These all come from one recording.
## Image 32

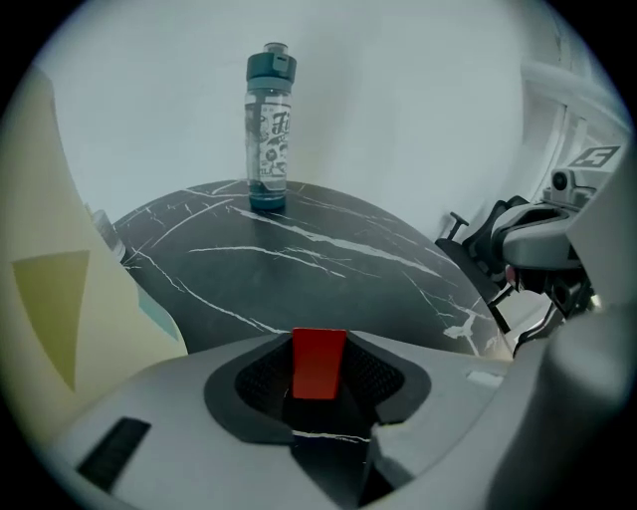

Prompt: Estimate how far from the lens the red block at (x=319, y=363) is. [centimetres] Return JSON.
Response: {"answer_cm": 9.5}

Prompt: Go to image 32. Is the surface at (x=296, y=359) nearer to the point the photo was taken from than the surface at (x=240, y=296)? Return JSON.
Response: {"answer": true}

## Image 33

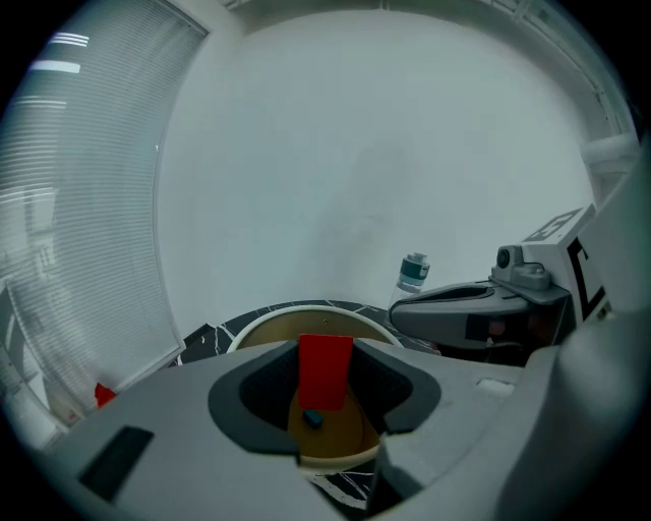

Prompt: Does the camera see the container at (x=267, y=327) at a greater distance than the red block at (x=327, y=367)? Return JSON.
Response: {"answer": true}

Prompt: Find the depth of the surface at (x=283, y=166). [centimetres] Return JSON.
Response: {"answer_cm": 64.0}

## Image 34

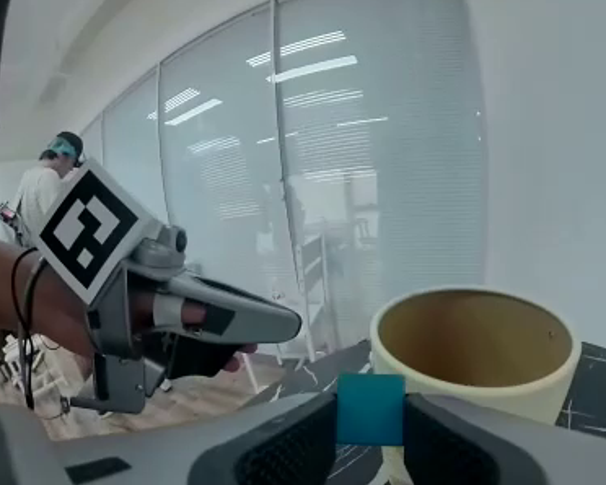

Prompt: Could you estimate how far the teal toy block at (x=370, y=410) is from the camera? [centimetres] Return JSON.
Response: {"answer_cm": 9.5}

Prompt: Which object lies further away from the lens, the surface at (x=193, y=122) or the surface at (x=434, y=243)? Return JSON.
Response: {"answer": "surface at (x=193, y=122)"}

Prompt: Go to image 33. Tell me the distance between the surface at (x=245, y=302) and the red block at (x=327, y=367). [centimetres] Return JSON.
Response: {"answer_cm": 94.5}

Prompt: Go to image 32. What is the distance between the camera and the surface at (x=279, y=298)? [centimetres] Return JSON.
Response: {"answer_cm": 14.3}

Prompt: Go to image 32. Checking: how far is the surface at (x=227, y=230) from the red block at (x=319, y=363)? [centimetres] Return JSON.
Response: {"answer_cm": 21.1}

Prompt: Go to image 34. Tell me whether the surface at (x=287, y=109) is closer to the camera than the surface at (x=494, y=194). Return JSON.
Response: {"answer": false}

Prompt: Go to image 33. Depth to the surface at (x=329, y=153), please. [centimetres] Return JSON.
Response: {"answer_cm": 58.5}

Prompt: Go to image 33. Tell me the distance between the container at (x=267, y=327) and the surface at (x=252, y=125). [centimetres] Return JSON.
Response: {"answer_cm": 97.2}

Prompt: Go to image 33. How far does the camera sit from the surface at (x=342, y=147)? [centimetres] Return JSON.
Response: {"answer_cm": 56.7}

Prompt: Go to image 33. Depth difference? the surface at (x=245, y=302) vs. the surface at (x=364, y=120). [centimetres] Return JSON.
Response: {"answer_cm": 36.0}

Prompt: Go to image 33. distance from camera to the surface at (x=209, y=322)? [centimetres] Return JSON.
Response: {"answer_cm": 103.5}

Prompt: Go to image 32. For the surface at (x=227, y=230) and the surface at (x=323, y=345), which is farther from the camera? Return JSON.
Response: {"answer": "surface at (x=227, y=230)"}

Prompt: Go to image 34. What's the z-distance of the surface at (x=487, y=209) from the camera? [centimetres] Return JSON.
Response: {"answer_cm": 100.7}

